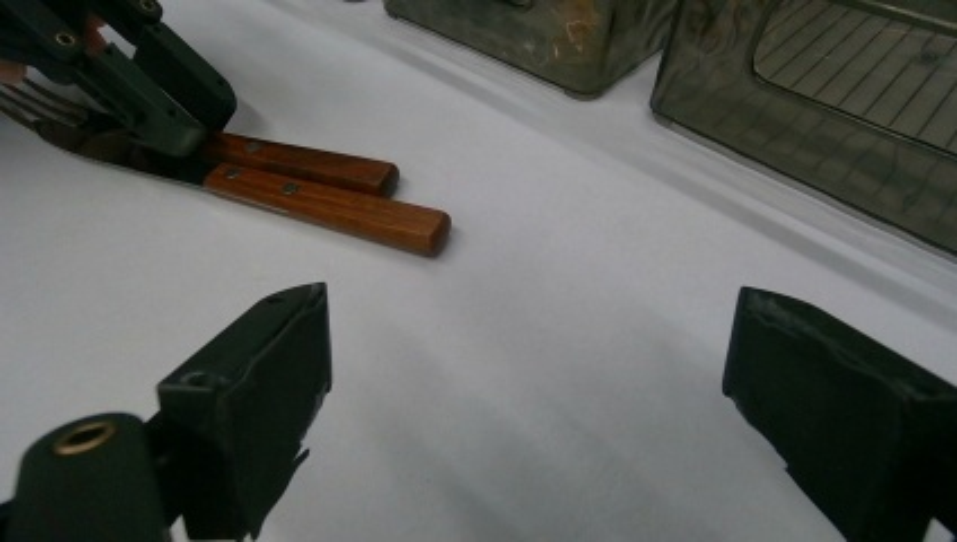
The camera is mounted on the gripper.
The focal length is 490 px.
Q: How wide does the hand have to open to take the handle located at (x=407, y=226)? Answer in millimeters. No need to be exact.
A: 14
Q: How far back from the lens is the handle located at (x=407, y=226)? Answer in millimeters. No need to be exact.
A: 165
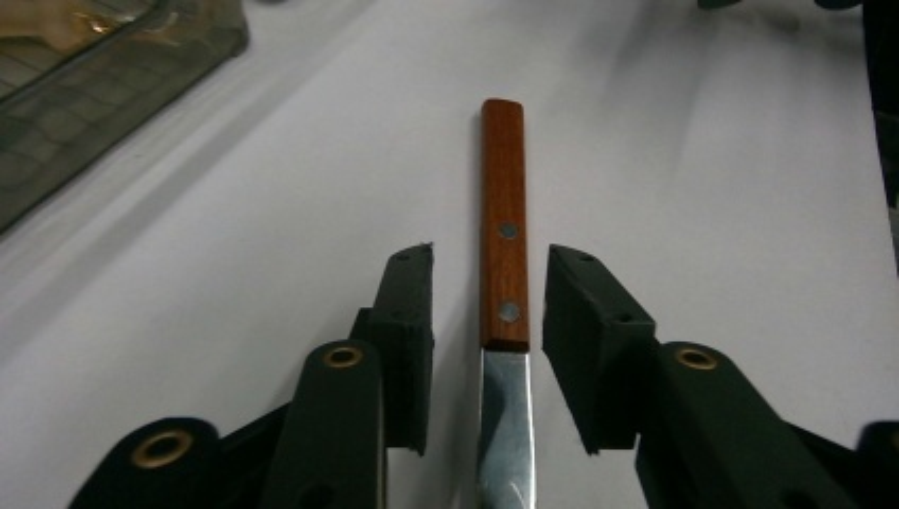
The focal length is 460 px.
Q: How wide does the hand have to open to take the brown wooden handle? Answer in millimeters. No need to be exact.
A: 13
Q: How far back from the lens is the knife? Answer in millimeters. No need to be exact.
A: 113
